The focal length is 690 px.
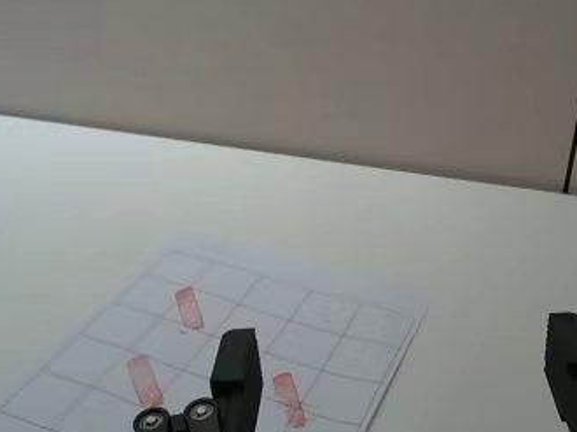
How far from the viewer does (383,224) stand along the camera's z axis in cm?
53.6

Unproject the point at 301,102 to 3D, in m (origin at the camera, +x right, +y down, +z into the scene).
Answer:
(0.012, -0.100, 0.601)

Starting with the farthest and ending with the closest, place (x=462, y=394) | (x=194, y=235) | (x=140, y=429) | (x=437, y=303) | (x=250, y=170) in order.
(x=250, y=170) → (x=194, y=235) → (x=437, y=303) → (x=462, y=394) → (x=140, y=429)

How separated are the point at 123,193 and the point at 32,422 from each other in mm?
222

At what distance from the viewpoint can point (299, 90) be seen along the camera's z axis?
595 millimetres

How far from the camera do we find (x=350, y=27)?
548 mm

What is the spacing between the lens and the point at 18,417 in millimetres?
414

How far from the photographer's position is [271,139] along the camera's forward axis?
0.632m

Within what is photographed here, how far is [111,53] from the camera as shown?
0.639 m

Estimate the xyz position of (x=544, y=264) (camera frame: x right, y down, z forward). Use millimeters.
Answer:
(186, 36, 485)

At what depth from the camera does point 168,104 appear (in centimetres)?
64.8

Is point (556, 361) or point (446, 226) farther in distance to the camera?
point (446, 226)

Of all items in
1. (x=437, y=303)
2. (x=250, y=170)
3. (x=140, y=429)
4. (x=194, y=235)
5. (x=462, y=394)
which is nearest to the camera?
(x=140, y=429)

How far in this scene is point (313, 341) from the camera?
0.442m

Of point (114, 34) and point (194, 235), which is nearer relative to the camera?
point (194, 235)

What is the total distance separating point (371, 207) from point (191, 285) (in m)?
0.158

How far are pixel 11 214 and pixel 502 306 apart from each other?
38.1 centimetres

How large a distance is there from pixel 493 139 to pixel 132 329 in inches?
12.47

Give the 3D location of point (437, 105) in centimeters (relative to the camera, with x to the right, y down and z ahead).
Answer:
(12.4, -9.2, 55.9)

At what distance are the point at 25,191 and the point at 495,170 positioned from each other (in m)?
0.391

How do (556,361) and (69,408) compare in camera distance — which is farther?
(69,408)

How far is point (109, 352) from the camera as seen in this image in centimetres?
44.7

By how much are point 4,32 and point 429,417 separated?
1.713 ft
